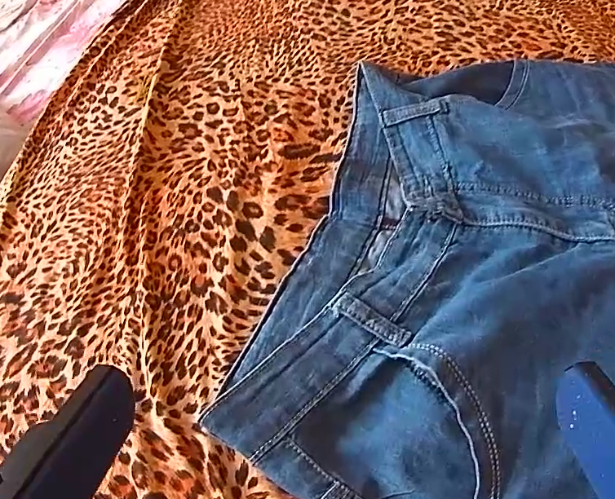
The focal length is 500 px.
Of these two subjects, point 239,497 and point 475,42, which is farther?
point 475,42

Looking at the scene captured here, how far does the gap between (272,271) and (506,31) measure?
0.370 meters

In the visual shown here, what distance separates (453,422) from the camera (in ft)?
0.807

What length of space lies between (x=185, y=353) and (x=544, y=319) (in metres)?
0.222

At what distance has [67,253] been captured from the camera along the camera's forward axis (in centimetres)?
38.2

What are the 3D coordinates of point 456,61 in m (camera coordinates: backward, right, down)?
(-0.457, 0.146, -0.186)

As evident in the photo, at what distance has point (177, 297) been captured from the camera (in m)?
0.339

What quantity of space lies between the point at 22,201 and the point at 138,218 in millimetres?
150

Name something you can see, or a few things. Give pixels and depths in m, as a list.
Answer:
- pink quilt [59,5]: 1.062 m
- leopard-print bed [288,54]: 0.498 m

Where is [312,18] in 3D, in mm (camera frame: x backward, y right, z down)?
(-535, 3, -265)

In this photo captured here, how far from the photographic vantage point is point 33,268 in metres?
0.378

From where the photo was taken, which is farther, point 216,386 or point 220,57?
point 220,57

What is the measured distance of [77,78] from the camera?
542 mm

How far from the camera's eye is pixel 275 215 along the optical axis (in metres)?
0.368

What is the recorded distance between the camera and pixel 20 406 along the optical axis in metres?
0.307

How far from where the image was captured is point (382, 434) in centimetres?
25.5

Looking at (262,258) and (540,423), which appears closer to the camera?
(540,423)

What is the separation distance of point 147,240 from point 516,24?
444 mm
